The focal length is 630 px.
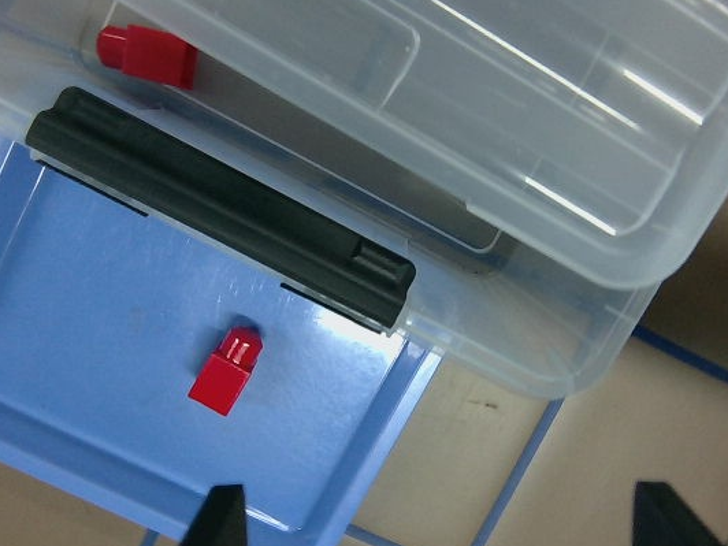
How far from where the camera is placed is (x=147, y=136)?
0.284 meters

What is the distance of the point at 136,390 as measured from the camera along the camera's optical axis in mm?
482

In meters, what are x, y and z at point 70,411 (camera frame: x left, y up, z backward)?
(0.218, -0.103, -0.485)

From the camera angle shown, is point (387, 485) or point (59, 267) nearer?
point (59, 267)

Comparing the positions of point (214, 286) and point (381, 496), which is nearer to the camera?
point (214, 286)

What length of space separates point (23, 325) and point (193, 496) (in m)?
0.178

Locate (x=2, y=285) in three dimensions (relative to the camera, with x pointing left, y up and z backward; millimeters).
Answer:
(259, -9, -467)

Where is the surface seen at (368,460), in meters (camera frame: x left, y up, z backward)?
(-0.004, -0.138, -0.468)

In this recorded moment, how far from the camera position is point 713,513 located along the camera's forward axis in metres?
0.499

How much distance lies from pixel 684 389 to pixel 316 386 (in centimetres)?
28.3

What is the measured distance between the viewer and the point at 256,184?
0.291m

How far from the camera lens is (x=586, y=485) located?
1.625ft

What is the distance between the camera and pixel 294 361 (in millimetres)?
478

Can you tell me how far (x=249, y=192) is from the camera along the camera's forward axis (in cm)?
28.9

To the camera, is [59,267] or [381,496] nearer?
[59,267]

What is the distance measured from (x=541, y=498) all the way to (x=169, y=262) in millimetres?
338

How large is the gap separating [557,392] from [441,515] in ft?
0.795

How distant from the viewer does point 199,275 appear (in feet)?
1.527

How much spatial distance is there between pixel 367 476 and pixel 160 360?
0.575ft

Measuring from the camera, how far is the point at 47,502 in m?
0.501

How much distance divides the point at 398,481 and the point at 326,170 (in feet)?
0.805
